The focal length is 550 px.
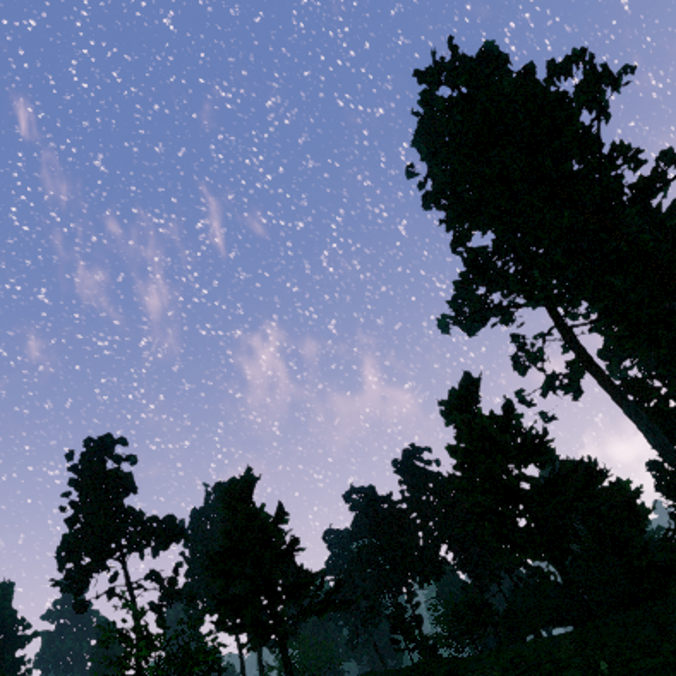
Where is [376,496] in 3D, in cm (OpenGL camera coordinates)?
(466, -1961, -6434)

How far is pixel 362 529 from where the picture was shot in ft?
233

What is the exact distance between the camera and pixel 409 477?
227 ft

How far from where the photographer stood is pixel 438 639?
6160cm

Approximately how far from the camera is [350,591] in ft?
220

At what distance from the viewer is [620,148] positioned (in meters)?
42.6

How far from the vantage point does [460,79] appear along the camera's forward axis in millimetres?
49249

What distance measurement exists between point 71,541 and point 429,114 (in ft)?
206

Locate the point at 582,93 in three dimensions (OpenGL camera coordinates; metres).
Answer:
(17.43, 16.90, -42.27)

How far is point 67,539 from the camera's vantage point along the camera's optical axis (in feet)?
178

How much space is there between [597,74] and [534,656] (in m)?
38.3

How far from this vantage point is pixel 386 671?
32243mm

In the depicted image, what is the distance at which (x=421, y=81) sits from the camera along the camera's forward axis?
53.0 meters

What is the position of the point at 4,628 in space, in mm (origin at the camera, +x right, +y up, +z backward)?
(-47189, -41338, -71991)
